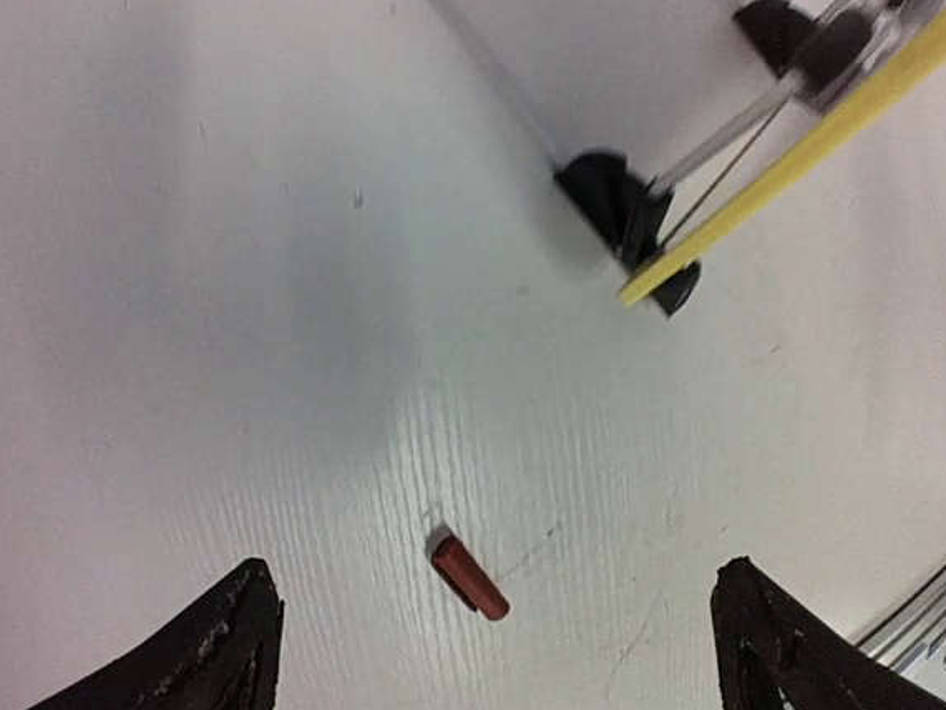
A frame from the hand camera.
How big is the sideways gap from the hand to the cap, and which way?
=> 1.4 cm left
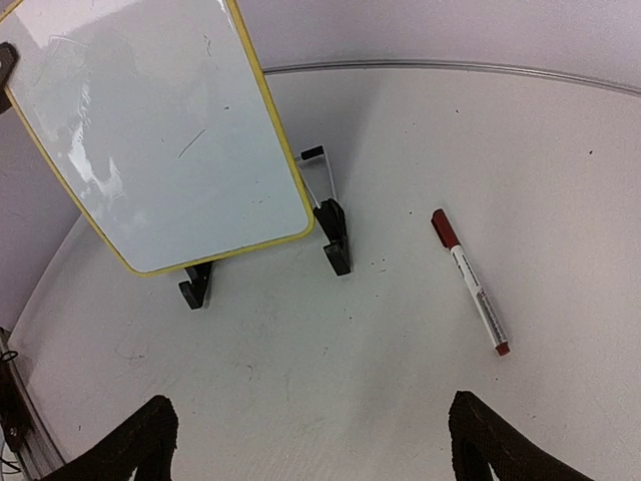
How big is the sideways gap from the hand to the whiteboard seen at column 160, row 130, and which way?
=> 12.3 cm left
